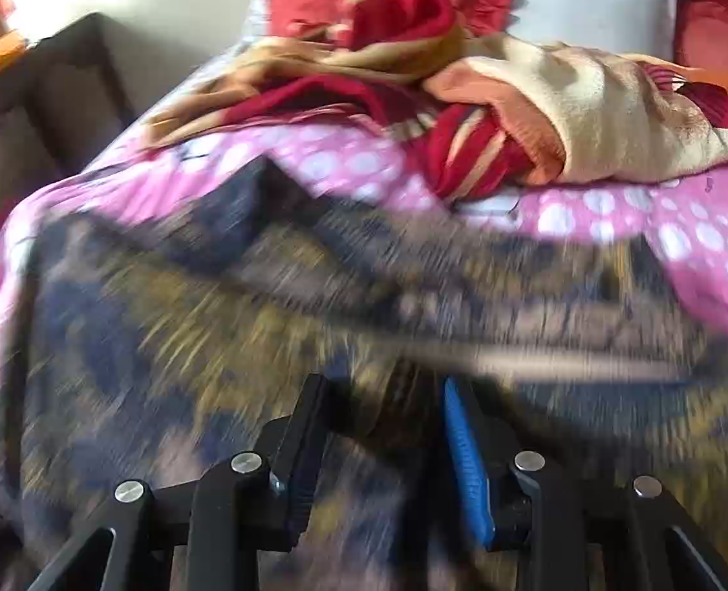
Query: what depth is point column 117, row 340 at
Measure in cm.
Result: 13.6 cm
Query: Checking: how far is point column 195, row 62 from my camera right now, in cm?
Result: 115.9 cm
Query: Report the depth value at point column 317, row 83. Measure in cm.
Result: 21.0 cm
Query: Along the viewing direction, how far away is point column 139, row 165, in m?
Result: 0.244 m
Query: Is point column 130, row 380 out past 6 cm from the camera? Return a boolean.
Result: true
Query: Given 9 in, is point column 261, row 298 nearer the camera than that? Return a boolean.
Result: true
